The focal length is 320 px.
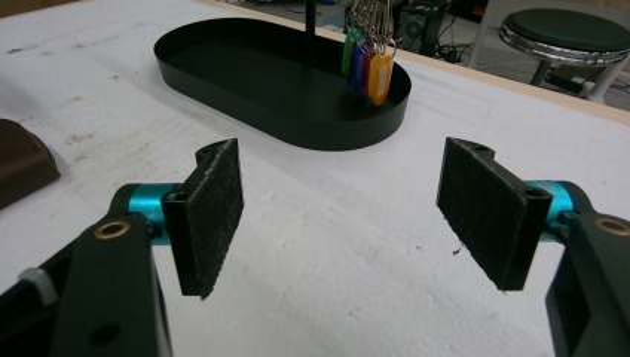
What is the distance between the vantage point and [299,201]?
23.3 centimetres

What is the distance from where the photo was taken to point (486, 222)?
0.09m

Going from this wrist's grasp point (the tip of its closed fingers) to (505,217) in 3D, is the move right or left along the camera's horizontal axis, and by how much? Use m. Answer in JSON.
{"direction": "right", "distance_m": 0.038}

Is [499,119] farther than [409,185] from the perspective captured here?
Yes

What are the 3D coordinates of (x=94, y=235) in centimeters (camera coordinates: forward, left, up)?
(6.8, 4.7, -1.2)

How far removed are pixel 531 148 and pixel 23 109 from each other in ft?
1.57

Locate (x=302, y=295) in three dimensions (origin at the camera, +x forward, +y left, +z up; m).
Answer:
(0.182, 0.007, -0.066)

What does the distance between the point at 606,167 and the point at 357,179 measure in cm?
21.2

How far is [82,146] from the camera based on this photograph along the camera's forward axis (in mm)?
274

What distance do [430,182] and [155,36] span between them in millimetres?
427

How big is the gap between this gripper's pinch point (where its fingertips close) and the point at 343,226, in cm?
10.9

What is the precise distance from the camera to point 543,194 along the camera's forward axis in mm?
73

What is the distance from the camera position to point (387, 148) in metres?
0.28

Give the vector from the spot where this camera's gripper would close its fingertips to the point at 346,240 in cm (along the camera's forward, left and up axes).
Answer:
(9.8, -1.2, -3.4)

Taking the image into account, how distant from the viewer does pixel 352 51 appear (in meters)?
0.30

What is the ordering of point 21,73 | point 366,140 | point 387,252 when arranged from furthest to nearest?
point 21,73 → point 366,140 → point 387,252

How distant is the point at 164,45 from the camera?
0.37 metres

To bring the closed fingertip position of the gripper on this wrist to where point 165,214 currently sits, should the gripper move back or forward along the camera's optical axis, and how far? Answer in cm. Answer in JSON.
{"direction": "back", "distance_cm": 3.9}

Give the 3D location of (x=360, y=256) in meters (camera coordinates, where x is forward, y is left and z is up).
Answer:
(0.201, -0.028, -0.049)

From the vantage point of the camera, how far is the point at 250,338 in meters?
0.17

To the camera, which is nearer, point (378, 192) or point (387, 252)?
point (387, 252)

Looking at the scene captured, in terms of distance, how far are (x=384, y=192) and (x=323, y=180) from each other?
4.7 centimetres

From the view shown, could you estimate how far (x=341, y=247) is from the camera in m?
0.21

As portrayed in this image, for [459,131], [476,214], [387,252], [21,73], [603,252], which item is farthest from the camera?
[21,73]

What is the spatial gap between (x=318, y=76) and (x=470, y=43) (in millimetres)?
2108

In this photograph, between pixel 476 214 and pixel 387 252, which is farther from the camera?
pixel 387 252

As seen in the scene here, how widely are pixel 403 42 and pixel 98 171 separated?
167.9 centimetres
